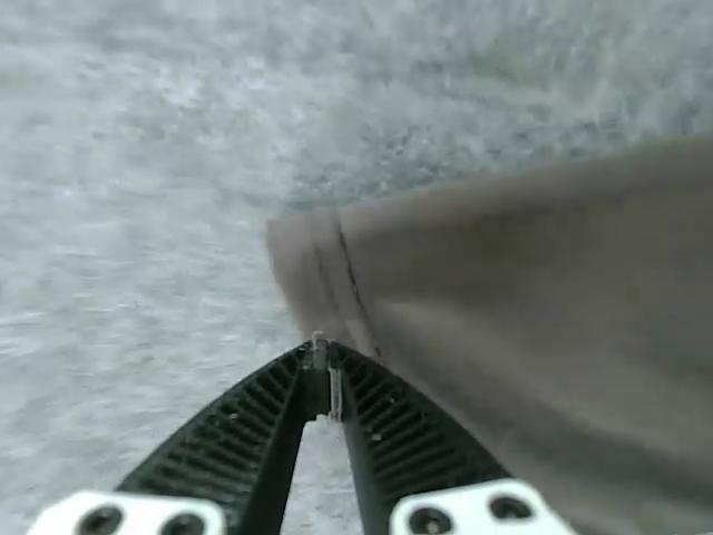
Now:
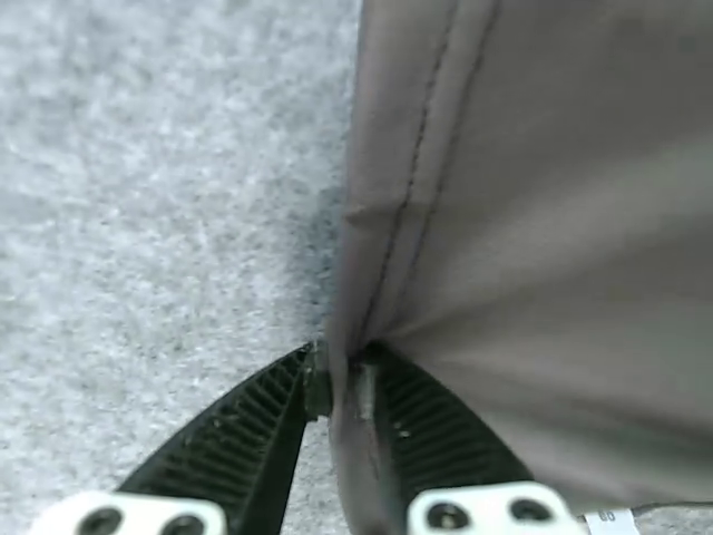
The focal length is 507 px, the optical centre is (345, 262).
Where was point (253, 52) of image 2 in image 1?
[238, 309]
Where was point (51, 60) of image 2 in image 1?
[136, 342]
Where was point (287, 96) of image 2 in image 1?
[265, 324]
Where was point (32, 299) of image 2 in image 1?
hidden
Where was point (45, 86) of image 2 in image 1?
[136, 354]
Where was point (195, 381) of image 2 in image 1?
hidden
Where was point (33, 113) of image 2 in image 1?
[133, 368]
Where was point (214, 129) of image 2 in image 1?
[230, 351]
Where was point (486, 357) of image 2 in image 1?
hidden
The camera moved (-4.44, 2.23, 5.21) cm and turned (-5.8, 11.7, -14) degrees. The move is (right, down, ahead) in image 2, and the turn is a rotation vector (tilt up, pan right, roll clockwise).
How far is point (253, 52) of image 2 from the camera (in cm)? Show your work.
Match in image 1: (238, 309)
Lens distortion: small
Corrected for the turn = (238, 309) rotated by (5.8, -11.7, 14) degrees = (122, 217)
Disparity in y = 217 − 52 = 165 px
Pixels from centre = 217 − 262 = -45 px
Depth = (focal length × move down − pixels from centre × move ahead) / disparity = (507 × 2.23 − (-45) × 5.21) / 165 = (1130.61 − (-234.45)) / 165 = 1365.06 / 165 = 8.3 cm
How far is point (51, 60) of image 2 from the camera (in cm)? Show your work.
Match in image 1: (136, 342)
Lens distortion: small
Corrected for the turn = (136, 342) rotated by (5.8, -11.7, 14) degrees = (-4, 225)
Disparity in y = 225 − 60 = 165 px
Pixels from centre = 225 − 262 = -37 px
Depth = (focal length × move down − pixels from centre × move ahead) / disparity = (507 × 2.23 − (-37) × 5.21) / 165 = (1130.61 − (-192.77)) / 165 = 1323.38 / 165 = 8.0 cm
